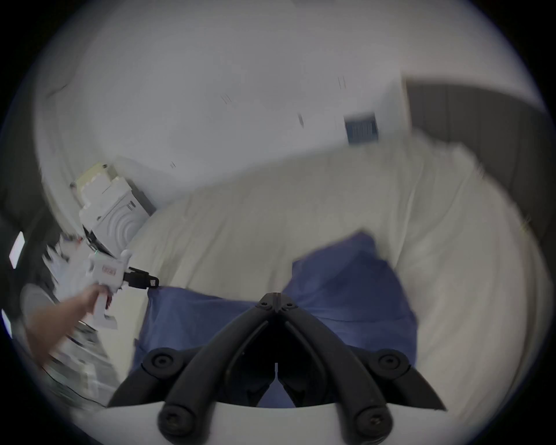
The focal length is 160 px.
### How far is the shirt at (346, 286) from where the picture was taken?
Approx. 21.7 cm

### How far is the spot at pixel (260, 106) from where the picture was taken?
Approx. 72.9 cm

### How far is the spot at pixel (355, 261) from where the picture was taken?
Approx. 23.9 cm

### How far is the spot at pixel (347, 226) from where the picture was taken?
Approx. 31.4 cm

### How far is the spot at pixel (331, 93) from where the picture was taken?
Approx. 62.8 cm

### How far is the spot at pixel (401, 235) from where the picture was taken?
Approx. 23.8 cm

